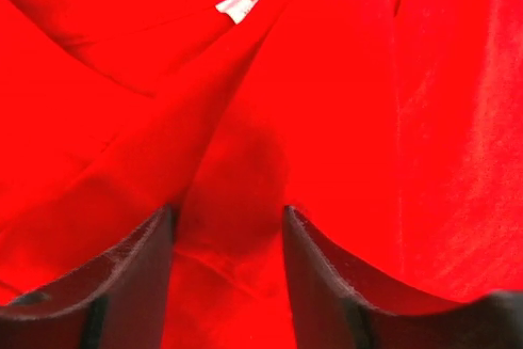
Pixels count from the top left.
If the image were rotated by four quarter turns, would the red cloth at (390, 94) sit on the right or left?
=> right
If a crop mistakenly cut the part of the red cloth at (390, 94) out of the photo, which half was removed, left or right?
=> right
